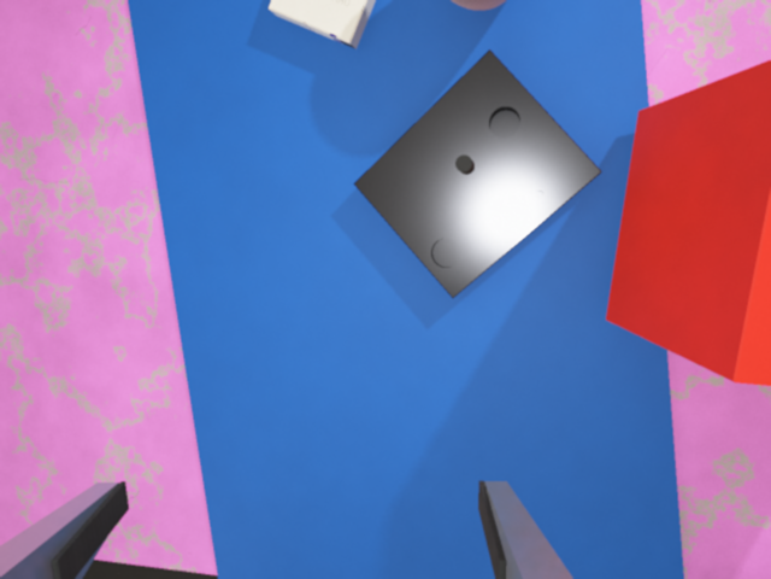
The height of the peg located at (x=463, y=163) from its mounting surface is 15mm.
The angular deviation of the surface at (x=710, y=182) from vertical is 15 degrees.
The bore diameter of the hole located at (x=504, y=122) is 15mm.
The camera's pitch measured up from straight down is 16 degrees.
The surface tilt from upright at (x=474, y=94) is 90 degrees.
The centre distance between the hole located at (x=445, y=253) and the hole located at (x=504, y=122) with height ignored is 71mm.
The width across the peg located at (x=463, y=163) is 8mm.
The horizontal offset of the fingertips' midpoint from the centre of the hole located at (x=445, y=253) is 58mm.
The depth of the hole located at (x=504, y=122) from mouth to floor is 10mm.
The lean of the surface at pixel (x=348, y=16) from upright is 90 degrees.
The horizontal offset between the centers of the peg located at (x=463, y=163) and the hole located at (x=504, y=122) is 28mm.
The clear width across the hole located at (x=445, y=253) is 16mm.
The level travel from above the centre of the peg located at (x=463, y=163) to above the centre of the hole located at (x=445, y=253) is 46mm.
